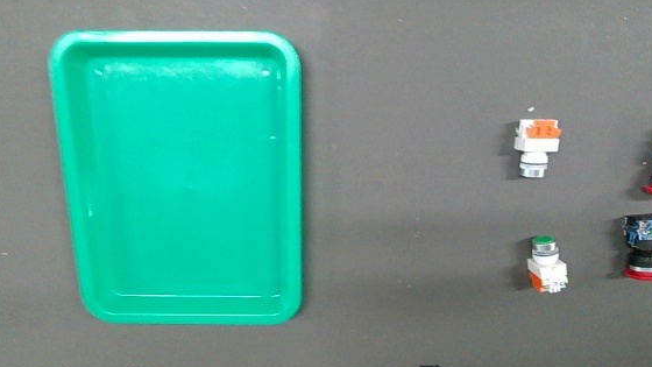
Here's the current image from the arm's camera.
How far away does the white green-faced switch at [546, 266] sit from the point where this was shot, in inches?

That's 20.6 in.

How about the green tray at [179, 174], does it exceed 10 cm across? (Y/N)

Y.

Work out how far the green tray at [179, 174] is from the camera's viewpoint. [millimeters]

Around 527 mm.

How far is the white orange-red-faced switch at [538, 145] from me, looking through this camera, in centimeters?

Approximately 49.1 cm.

